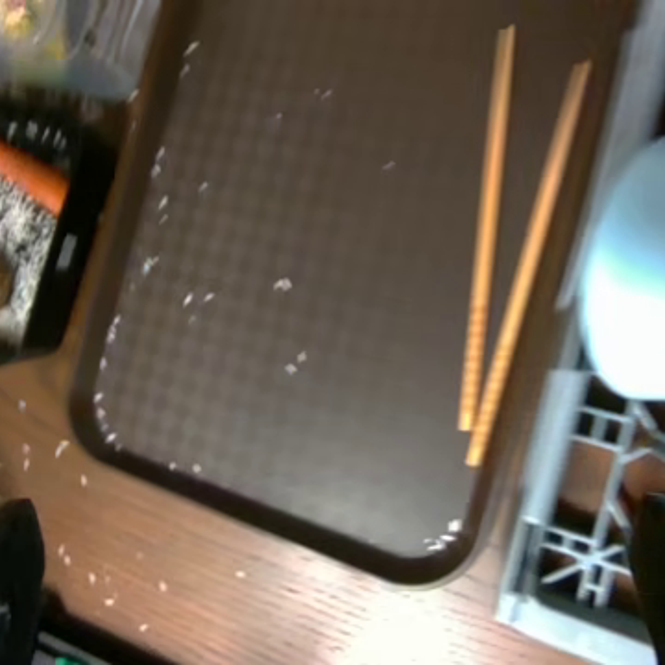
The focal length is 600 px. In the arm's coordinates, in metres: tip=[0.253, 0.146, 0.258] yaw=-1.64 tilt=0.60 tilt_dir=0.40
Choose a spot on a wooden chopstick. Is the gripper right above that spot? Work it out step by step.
Wooden chopstick: at (575, 93)
Spot straight below the gripper: (482, 433)
Gap right in the picture ≈ 0.056 m
Gap up in the picture ≈ 0.194 m
Picture right, in the arm's axes = (cos(yaw), sin(yaw)) = (cos(-1.64), sin(-1.64)) = (-0.069, -0.998)
Picture up, in the arm's axes = (-sin(yaw), cos(yaw)) = (0.998, -0.069)
Move = gap right · picture right + gap up · picture up = 0.056 · (-0.069, -0.998) + 0.194 · (0.998, -0.069) = (0.190, -0.069) m
New position = tip + move = (0.253, 0.146) + (0.190, -0.069) = (0.443, 0.077) m
Distance to move = √(0.190² + (-0.069)²) = 0.202 m
Lined up (within 0.02 m)? 0.202 ≥ 0.02, so no
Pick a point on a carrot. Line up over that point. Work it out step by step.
Carrot: at (37, 178)
Spot straight below the gripper: (482, 433)
Gap right in the picture ≈ -0.304 m
Gap up in the picture ≈ 0.172 m
Picture right, in the arm's axes = (cos(yaw), sin(yaw)) = (cos(-1.64), sin(-1.64)) = (-0.069, -0.998)
Picture up, in the arm's axes = (-sin(yaw), cos(yaw)) = (0.998, -0.069)
Move = gap right · picture right + gap up · picture up = -0.304 · (-0.069, -0.998) + 0.172 · (0.998, -0.069) = (0.193, 0.292) m
New position = tip + move = (0.253, 0.146) + (0.193, 0.292) = (0.446, 0.438) m
Distance to move = √(0.193² + 0.292²) = 0.350 m
Lined up to begin with (within 0.02 m)? 0.350 ≥ 0.02, so no
